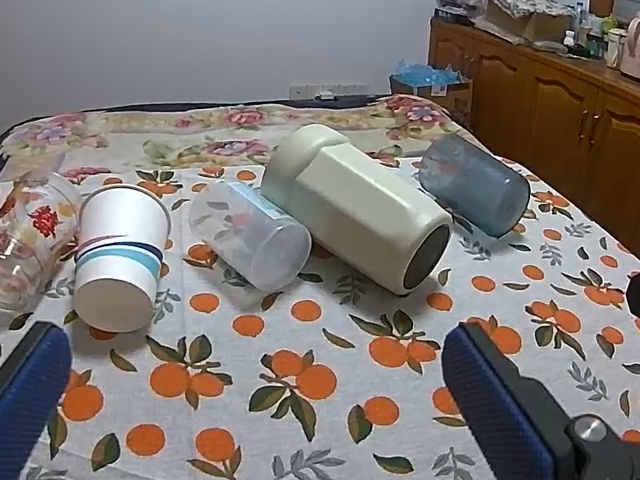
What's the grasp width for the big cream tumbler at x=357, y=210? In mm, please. 75 millimeters
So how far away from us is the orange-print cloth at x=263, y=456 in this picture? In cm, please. 22.0 centimeters
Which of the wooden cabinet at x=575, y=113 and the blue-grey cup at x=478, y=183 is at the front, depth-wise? the blue-grey cup
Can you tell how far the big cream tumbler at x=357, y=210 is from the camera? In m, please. 0.326 meters
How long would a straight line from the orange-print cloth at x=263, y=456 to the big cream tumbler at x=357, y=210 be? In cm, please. 17.5 centimeters
